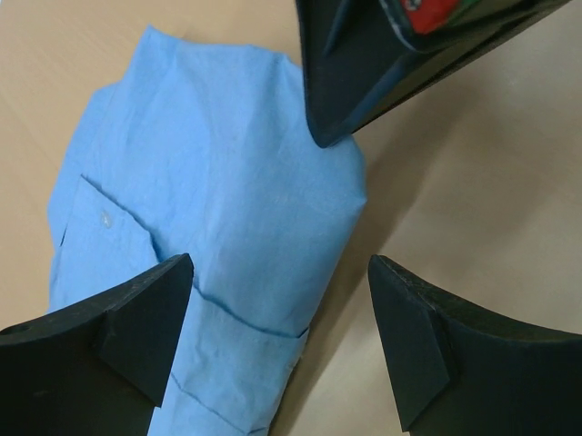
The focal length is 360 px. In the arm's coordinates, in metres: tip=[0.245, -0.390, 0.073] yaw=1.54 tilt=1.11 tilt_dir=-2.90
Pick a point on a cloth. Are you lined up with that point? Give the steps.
Cloth: at (193, 158)
Going straight down, the gripper lands at: (287, 262)
Offset right in the picture ≈ -0.070 m
Offset up in the picture ≈ 0.063 m
Picture right, in the arm's axes = (cos(yaw), sin(yaw)) = (cos(1.54), sin(1.54)) = (0.031, 1.000)
Picture up, in the arm's axes = (-sin(yaw), cos(yaw)) = (-1.000, 0.031)
Move = offset right · picture right + offset up · picture up = -0.070 · (0.031, 1.000) + 0.063 · (-1.000, 0.031) = (-0.065, -0.068) m
Target = tip + move = (0.245, -0.390) + (-0.065, -0.068) = (0.180, -0.458) m
Distance to move = √((-0.065)² + (-0.068)²) = 0.094 m
Lined up (within 0.02 m)? 0.094 ≥ 0.02, so no
